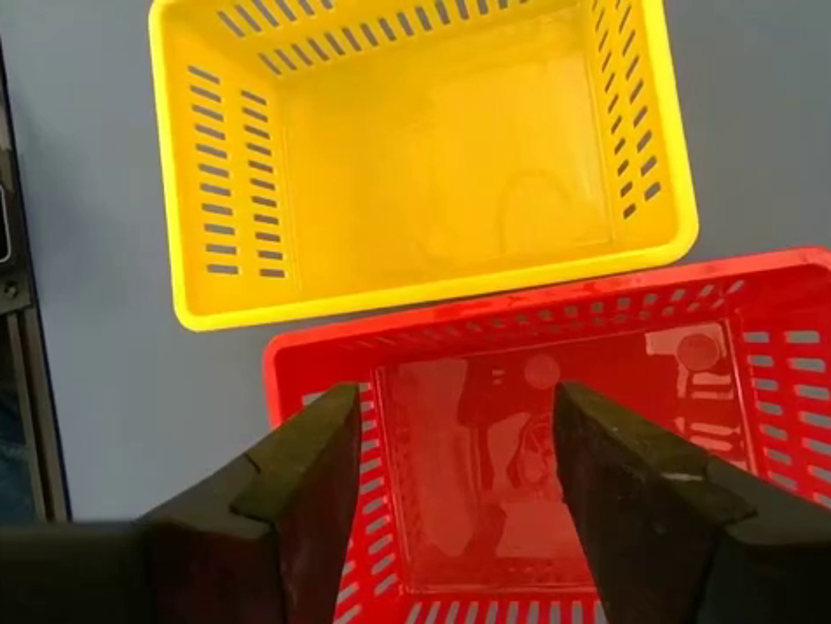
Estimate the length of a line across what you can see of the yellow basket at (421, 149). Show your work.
True size ≈ 15.3 cm
Opposite edges: (162, 167), (680, 120)
Size in pixels = √((680 − 162)² + (167 − 120)²) = 520 px
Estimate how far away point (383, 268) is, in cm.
22.0
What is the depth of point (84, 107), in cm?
28.3
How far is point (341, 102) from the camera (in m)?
0.227
